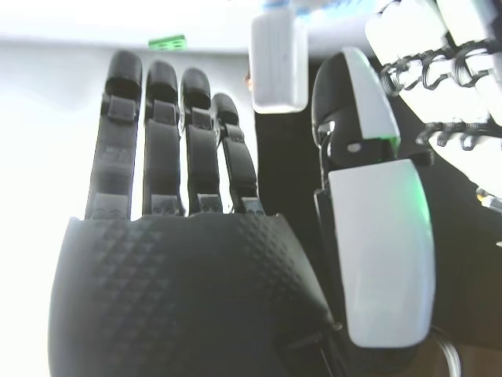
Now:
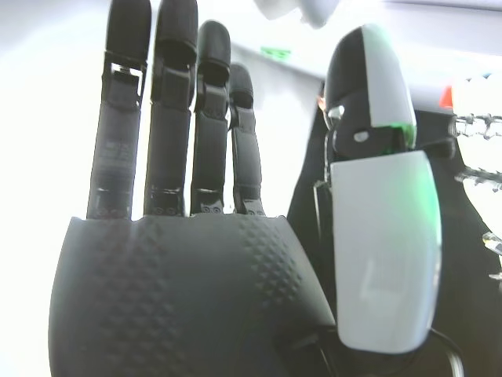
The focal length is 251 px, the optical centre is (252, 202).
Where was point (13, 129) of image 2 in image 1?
out of view
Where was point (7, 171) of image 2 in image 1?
out of view
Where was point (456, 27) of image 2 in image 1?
out of view
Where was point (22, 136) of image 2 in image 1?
out of view
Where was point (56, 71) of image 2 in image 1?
out of view
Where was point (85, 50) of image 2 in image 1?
out of view
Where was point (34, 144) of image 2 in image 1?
out of view
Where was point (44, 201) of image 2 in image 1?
out of view
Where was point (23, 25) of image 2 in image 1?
out of view
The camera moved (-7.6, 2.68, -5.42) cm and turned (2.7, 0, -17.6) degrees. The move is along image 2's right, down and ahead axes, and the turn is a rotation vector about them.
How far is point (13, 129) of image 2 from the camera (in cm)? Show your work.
Same point in image 1: out of view, so can't triangulate
Estimated depth: about 27.6 cm
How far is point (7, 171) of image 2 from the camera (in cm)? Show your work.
Same point in image 1: out of view, so can't triangulate
Estimated depth: about 28.3 cm
